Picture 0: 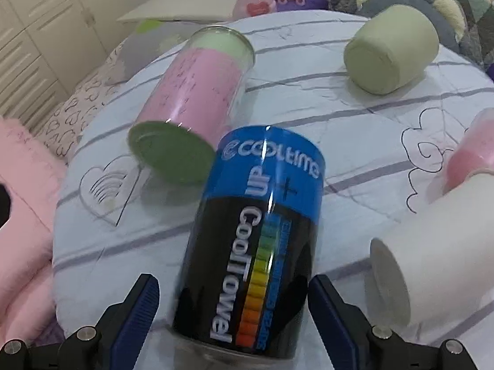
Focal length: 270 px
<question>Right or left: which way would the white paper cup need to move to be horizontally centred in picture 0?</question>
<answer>Left</answer>
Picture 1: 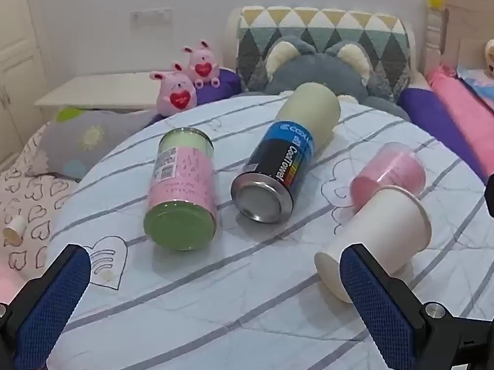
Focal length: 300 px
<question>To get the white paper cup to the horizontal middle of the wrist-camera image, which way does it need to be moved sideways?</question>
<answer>Left</answer>
